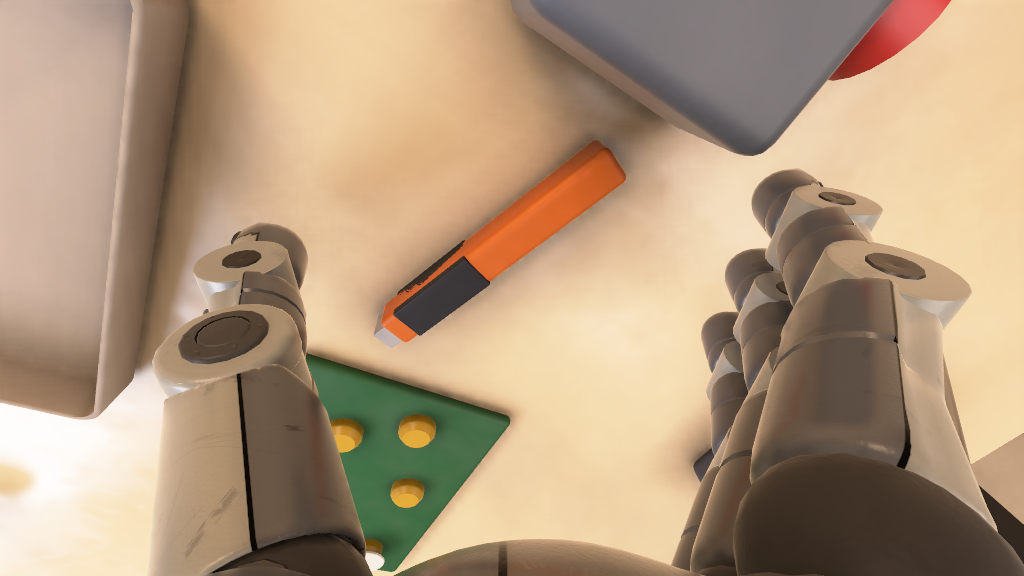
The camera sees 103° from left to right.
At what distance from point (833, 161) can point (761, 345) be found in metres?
0.136

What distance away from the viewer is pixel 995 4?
164mm

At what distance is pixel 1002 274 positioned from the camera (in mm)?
241

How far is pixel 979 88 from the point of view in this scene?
18.1 cm

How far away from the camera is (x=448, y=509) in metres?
0.313

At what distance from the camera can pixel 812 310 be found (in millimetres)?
75

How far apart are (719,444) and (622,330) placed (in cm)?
11.0

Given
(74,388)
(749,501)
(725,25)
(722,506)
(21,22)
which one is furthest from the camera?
(74,388)

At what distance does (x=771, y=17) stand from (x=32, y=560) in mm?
527

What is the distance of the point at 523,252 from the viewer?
0.182m

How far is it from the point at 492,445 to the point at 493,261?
141 millimetres

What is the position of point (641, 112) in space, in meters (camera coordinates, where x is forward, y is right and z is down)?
(0.173, 0.055, -0.074)

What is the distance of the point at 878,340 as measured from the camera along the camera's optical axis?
0.197ft

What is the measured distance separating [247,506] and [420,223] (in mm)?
141

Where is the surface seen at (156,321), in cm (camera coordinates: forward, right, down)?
(20.3, -17.6, 1.7)

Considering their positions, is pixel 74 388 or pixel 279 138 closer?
pixel 279 138

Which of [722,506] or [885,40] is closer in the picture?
[722,506]

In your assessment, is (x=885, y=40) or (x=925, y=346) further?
(x=885, y=40)

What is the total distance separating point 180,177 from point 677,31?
191 millimetres

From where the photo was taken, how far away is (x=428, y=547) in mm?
338

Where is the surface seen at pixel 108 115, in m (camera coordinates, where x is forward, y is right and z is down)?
(0.152, -0.150, -0.064)

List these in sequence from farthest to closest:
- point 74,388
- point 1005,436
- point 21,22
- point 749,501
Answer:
point 1005,436 > point 74,388 > point 21,22 > point 749,501

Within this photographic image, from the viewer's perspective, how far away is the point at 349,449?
0.241 meters
